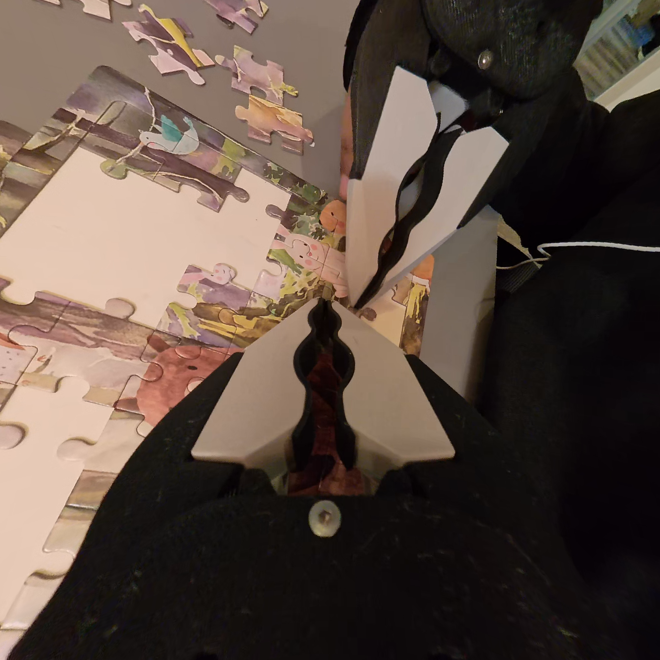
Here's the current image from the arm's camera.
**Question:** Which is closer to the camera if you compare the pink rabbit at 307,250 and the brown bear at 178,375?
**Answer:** The brown bear

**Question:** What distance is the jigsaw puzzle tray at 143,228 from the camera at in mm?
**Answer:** 129 mm

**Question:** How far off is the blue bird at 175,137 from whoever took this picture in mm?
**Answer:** 145 mm

